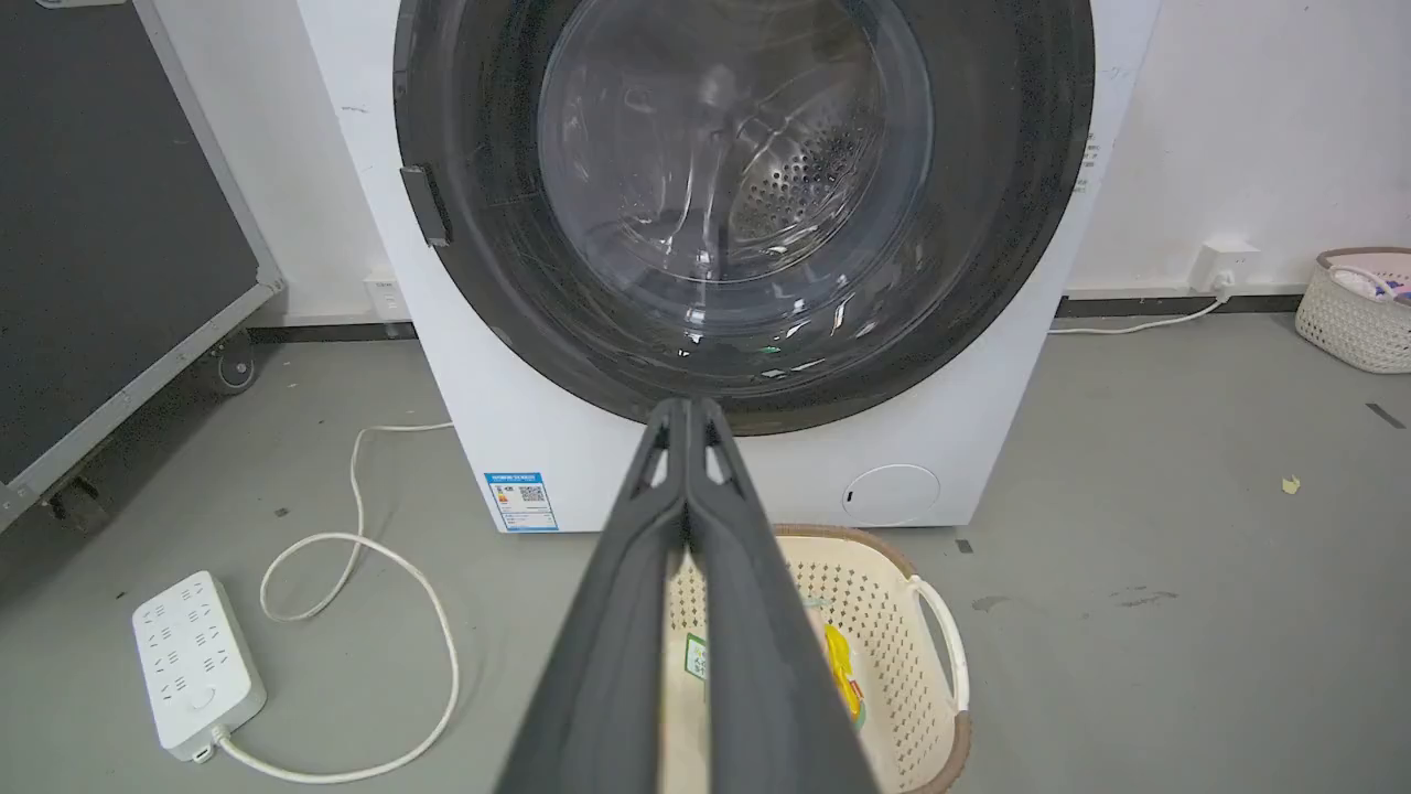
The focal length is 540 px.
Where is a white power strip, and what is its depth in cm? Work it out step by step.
Location: (203, 679)
Endpoints: (146, 689), (246, 648)
Apparent span = sqrt((246 - 146)^2 + (689 - 648)^2) = 108 px
Real span: about 11.0 cm
Distance from the camera = focal length * real span / apparent span = 540 * 11.0 / 108 = 55.0 cm
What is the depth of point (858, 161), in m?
0.448
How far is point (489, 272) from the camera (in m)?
0.447
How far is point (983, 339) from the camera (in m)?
0.508
